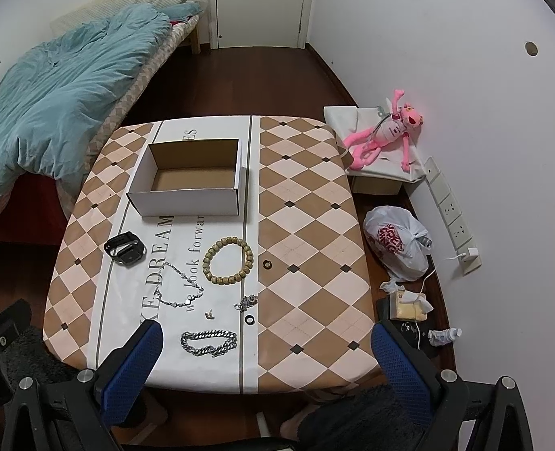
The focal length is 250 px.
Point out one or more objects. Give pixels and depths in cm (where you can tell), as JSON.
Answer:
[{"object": "box", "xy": [188, 179], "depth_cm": 45.1}, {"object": "chain bracelet", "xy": [209, 343]}]

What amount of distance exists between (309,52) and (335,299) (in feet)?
8.282

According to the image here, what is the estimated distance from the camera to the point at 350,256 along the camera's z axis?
394 millimetres

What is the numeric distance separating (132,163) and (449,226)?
0.972 metres

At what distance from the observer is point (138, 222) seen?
39.5cm

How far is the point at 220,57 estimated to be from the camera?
6.046 ft

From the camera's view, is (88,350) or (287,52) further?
(287,52)

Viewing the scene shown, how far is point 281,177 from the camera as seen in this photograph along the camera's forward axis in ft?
1.546

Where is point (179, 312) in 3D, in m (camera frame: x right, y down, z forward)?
(-0.141, 0.123, 0.323)

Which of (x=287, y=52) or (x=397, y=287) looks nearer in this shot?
(x=397, y=287)

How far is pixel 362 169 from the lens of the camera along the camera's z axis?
2.812 feet

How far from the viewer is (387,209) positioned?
89.2 centimetres

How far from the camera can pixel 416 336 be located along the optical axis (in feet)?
2.324

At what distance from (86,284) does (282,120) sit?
0.547 metres

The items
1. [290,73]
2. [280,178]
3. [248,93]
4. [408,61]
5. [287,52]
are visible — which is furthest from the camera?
[287,52]

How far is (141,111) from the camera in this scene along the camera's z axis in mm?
1329

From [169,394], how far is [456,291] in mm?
1016

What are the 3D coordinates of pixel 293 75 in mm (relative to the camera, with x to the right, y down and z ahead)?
(135, -1176, 1683)
